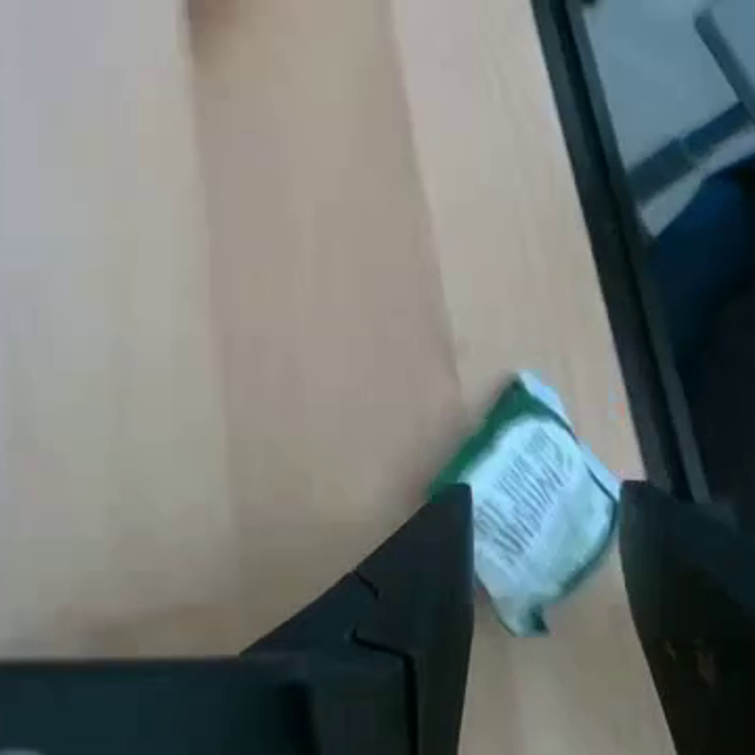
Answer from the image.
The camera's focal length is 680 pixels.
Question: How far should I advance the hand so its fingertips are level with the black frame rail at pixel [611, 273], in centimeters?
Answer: roughly 3.6 cm

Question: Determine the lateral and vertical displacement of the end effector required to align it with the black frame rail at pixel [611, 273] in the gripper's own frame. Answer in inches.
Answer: right by 0.6 in and up by 1.2 in

